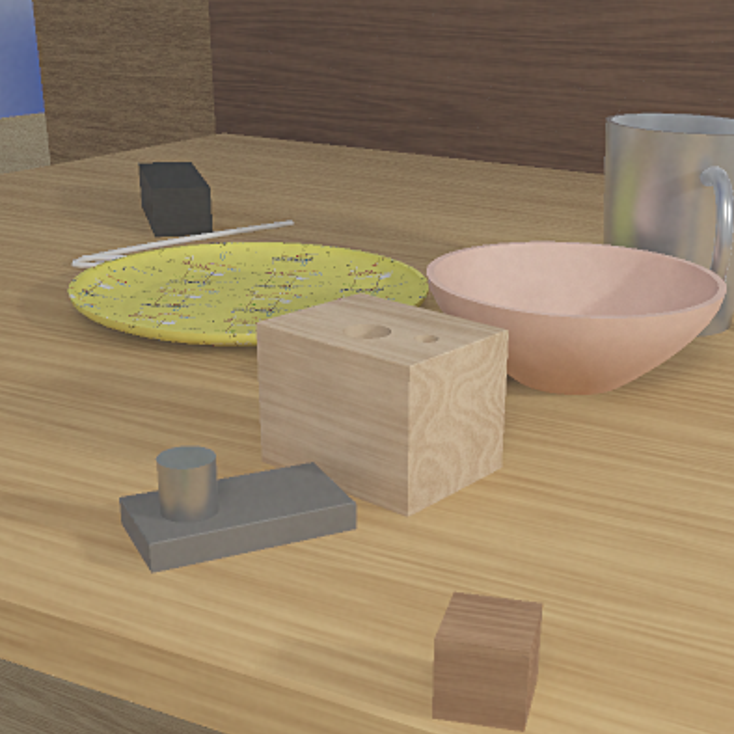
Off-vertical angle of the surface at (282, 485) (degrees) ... 90
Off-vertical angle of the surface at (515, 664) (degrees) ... 0
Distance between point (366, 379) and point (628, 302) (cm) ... 25.7
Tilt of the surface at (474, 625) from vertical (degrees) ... 90
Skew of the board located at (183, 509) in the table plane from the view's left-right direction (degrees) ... 25
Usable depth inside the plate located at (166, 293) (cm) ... 1.4
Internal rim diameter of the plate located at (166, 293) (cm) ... 21.8
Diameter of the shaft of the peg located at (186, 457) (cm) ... 2.2
